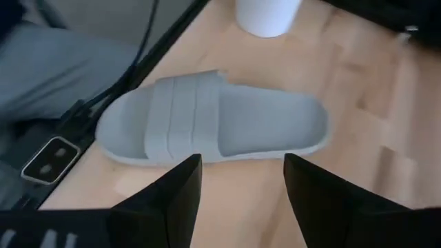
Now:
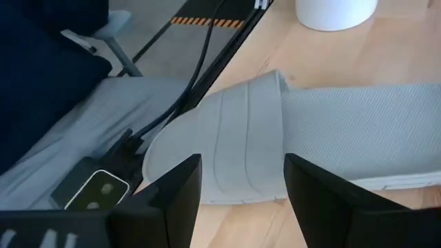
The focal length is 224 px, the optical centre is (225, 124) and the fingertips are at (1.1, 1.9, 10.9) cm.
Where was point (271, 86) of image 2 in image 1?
[213, 83]
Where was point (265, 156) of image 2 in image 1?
[206, 134]
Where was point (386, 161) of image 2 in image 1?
[279, 140]
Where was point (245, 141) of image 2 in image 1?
[193, 123]
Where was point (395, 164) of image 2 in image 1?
[285, 142]
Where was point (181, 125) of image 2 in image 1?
[132, 101]
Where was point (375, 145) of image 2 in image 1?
[274, 129]
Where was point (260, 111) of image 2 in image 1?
[204, 103]
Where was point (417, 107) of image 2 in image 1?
[298, 109]
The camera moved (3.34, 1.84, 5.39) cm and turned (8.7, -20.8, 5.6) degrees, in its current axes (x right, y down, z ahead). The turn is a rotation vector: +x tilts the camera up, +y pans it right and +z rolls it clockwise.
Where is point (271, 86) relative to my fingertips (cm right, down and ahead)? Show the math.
In image 1: (213, 83)
Lens distortion: small
With the camera's turn undone = (213, 83) rotated by (-8.7, 20.8, -5.6) degrees = (294, 114)
Parallax in y = 114 − 86 = 28 px
Pixels from centre = 114 − 124 = -10 px
Depth = (focal length × move down − pixels from centre × move ahead) ÷ parallax = (224 × 1.84 − (-10) × 5.39) ÷ 28 = (412.16 − (-53.9)) ÷ 28 = 466.06 ÷ 28 = 16.6 cm
Right of the camera = (x − centre x) × depth ÷ focal length = (271 − 225) × 16.6 ÷ 224 = 3.4 cm
Down from the camera = (y − centre y) × depth ÷ focal length = (86 − 124) × 16.6 ÷ 224 = -2.8 cm
From the fingertips = (right, down, depth) − fingertips = (3.4, -2.8, 16.6) − (1.1, 1.9, 10.9) = (2.3, -4.7, 5.7) cm
Between the fingers? no
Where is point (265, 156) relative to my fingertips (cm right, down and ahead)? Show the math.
In image 1: (206, 134)
Lens distortion: small
With the camera's turn undone = (206, 134) rotated by (-8.7, 20.8, -5.6) degrees = (292, 168)
Parallax in x = 292 − 265 = 27 px
Pixels from centre = 292 − 225 = 67 px
Depth = (focal length × move right − pixels from centre × move ahead) ÷ parallax = (224 × 3.34 − 67 × 5.39) ÷ 27 = (748.16 − 361.13) ÷ 27 = 387.03 ÷ 27 = 14.3 cm
Right of the camera = (x − centre x) × depth ÷ focal length = (265 − 225) × 14.3 ÷ 224 = 2.6 cm
Down from the camera = (y − centre y) × depth ÷ focal length = (156 − 124) × 14.3 ÷ 224 = 2.0 cm
From the fingertips = (right, down, depth) − fingertips = (2.6, 2.0, 14.3) − (1.1, 1.9, 10.9) = (1.5, 0.1, 3.4) cm
Between the fingers? no
